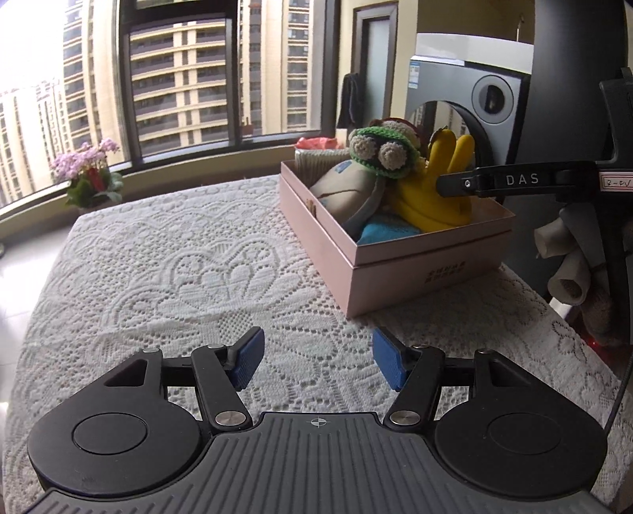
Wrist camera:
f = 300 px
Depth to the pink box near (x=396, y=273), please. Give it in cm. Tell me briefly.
Roughly 22.0 cm.
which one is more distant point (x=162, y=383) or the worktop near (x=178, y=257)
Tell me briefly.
The worktop near (x=178, y=257) is deeper.
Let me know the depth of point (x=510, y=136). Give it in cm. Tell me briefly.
Its depth is about 79.1 cm.
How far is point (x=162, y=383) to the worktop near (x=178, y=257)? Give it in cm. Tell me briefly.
It comes to 25.0 cm.
